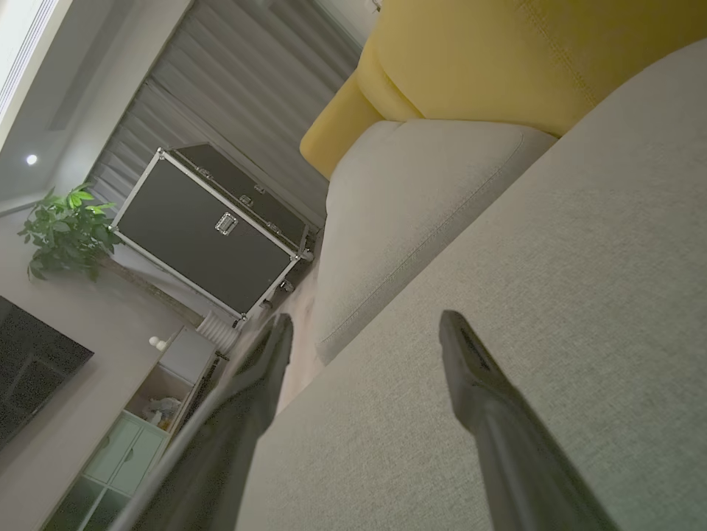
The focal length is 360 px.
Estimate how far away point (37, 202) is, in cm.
325.1
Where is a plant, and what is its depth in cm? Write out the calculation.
Pixel: (65, 228)
Opposite edges: (40, 279), (94, 200)
Apparent size = √((94 - 40)² + (279 - 200)²) = 96 px
True size ≈ 77.9 cm
Distance from the camera = focal length · true size / apparent size = 360 · 77.9 / 96 = 292.1 cm
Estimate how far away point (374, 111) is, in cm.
249.1
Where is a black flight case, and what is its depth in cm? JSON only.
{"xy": [213, 228], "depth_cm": 257.7}
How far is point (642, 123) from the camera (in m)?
0.288
